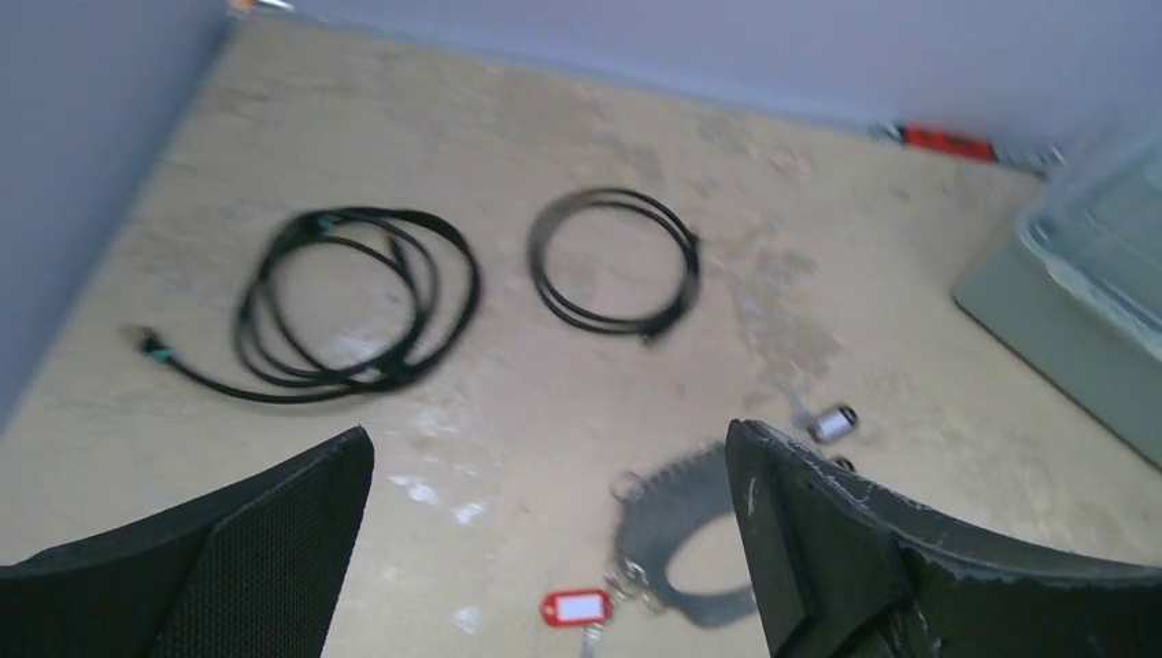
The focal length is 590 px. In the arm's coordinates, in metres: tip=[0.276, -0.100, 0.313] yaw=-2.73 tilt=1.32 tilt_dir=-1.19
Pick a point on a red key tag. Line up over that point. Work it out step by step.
Red key tag: pixel (578, 606)
Spot straight below the gripper: (520, 563)
Gap right in the image: about 0.041 m
Gap up in the image: about -0.027 m
Image right, in the arm's axes = (cos(yaw), sin(yaw)) = (cos(-2.73), sin(-2.73)) = (-0.916, -0.400)
Image up, in the arm's axes = (-sin(yaw), cos(yaw)) = (0.400, -0.916)
Move = gap right * image right + gap up * image up = 0.041 * (-0.916, -0.400) + (-0.027) * (0.400, -0.916) = (-0.048, 0.008) m
Target = tip + move = (0.276, -0.100) + (-0.048, 0.008) = (0.228, -0.092) m
Distance to move = sqrt((-0.048)^2 + 0.008^2) = 0.049 m
Lined up before the move (within 0.02 m)? 0.049 >= 0.02, so no
